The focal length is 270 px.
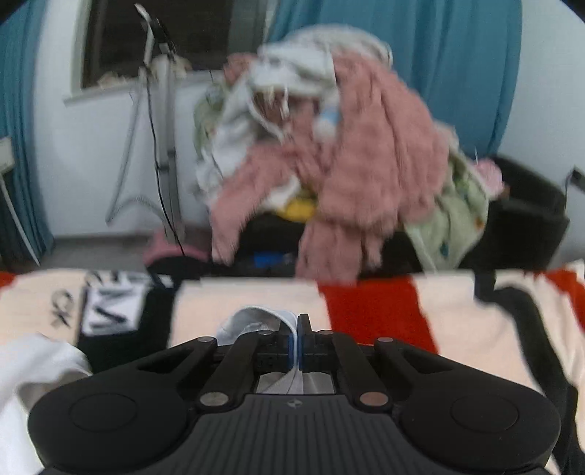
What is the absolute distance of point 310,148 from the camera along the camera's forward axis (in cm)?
69.7

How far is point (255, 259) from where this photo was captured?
78.2cm

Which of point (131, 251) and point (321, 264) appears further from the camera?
point (131, 251)

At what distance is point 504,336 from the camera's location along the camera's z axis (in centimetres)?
21.0

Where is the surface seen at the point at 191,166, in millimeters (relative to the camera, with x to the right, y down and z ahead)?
(-435, -373, 1032)

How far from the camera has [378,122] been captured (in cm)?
58.2

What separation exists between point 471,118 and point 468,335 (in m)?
1.513

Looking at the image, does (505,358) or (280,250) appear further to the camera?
(280,250)

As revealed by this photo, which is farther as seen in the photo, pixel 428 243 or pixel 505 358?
pixel 428 243

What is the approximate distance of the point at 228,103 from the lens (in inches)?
27.09

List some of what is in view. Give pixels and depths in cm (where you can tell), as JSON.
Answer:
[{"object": "white garment", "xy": [256, 322]}, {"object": "blanket", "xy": [373, 311], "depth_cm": 21.8}]

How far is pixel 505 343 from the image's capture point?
0.666ft

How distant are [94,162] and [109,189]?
166 millimetres

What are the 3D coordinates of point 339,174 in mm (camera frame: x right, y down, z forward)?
(102, -193, 625)

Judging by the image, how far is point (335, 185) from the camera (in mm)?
634

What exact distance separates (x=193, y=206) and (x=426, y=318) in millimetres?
1088

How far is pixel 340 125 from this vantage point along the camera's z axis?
0.632 m

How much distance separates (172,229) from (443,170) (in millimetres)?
1025
